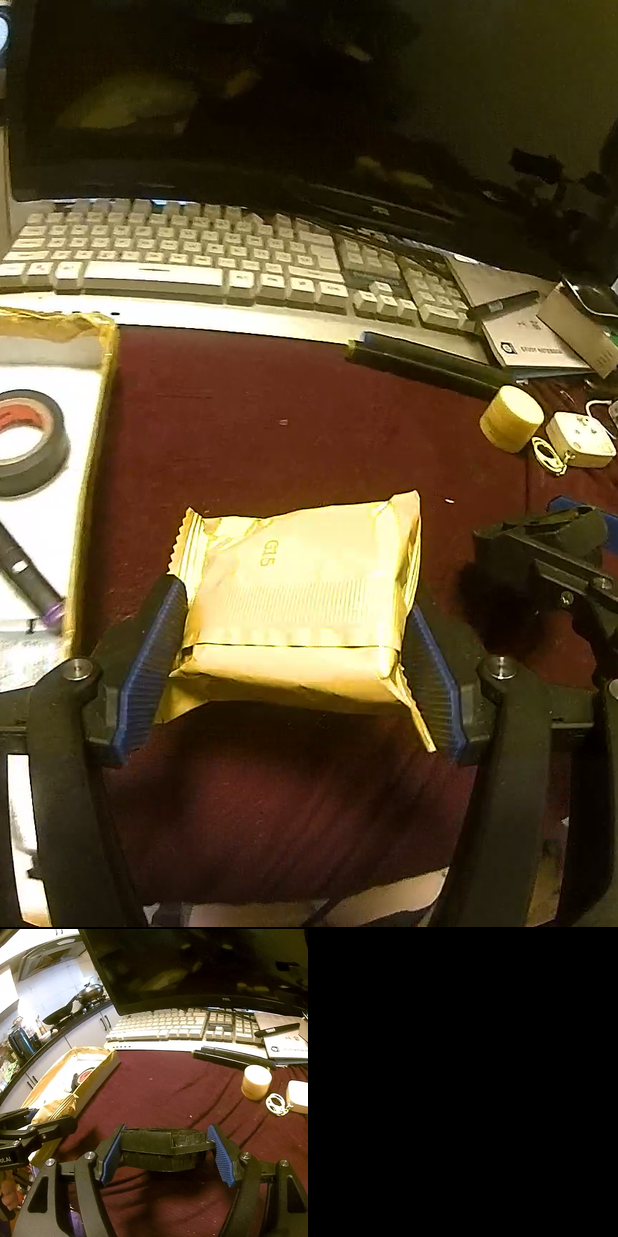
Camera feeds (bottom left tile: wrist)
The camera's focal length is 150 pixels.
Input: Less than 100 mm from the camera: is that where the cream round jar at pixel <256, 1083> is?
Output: no
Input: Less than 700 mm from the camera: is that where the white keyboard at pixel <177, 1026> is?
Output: yes
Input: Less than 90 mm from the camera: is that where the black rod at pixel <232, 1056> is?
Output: no
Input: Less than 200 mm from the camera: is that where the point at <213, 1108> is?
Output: yes
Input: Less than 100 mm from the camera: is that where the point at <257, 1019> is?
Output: no
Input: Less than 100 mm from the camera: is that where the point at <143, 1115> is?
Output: no
